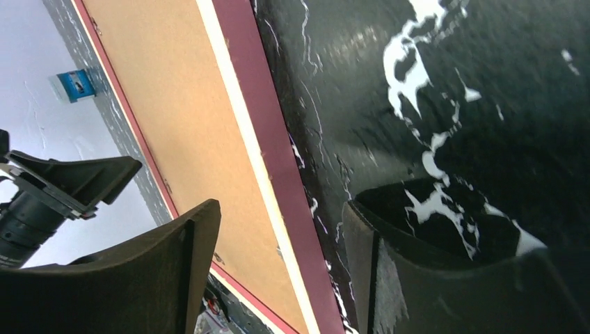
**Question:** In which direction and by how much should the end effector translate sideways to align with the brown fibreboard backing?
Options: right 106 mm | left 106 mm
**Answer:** left 106 mm

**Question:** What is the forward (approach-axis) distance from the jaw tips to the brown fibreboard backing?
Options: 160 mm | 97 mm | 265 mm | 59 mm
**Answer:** 160 mm

